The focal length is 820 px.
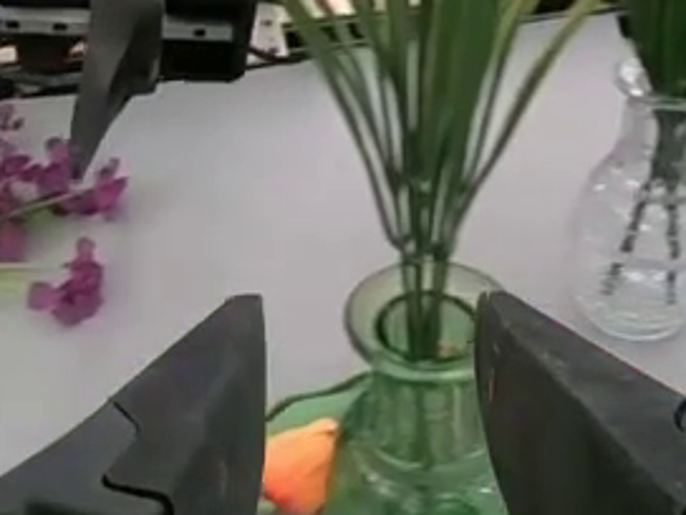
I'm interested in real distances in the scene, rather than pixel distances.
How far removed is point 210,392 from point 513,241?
0.421m

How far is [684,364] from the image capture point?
0.405 meters

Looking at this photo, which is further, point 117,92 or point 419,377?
point 117,92

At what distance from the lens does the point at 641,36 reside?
0.333 metres

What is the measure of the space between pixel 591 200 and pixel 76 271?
0.925ft

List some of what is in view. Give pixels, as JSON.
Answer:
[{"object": "clear vase", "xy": [651, 228]}]

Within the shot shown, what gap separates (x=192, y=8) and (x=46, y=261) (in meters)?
0.216

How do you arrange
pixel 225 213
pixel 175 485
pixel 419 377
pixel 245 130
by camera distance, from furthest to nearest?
pixel 245 130 > pixel 225 213 > pixel 419 377 > pixel 175 485

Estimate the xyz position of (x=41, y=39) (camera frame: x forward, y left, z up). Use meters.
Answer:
(0.337, 0.129, 0.093)

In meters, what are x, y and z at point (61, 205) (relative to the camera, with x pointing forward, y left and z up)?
(0.520, 0.182, 0.034)

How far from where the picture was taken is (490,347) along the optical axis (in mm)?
100

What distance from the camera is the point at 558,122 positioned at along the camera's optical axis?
0.573 metres

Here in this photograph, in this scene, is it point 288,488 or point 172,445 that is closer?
point 172,445

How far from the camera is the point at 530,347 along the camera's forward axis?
3.50 inches

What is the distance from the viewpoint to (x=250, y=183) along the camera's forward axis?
540mm

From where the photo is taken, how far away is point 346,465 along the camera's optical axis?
28.3 centimetres

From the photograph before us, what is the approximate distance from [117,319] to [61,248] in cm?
8.0

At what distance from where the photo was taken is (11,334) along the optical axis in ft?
1.458
